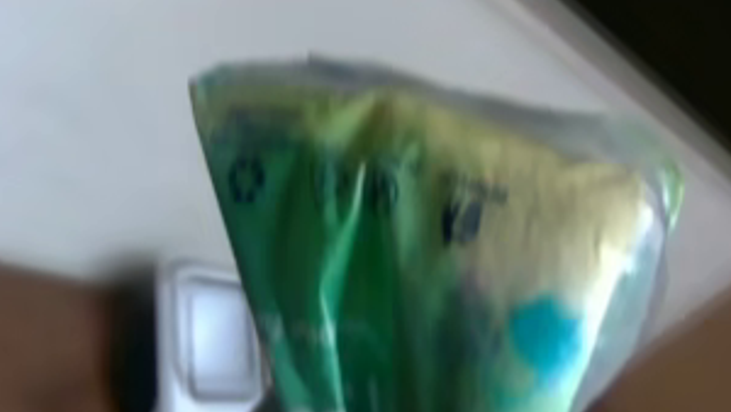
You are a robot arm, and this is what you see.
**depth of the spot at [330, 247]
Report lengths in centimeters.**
7.4

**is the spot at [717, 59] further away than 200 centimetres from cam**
nope

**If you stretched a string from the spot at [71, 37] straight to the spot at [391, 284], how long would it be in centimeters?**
40.7

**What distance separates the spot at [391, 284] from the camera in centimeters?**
7.3

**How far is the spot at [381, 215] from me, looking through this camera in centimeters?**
7.4

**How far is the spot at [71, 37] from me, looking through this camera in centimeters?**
43.2

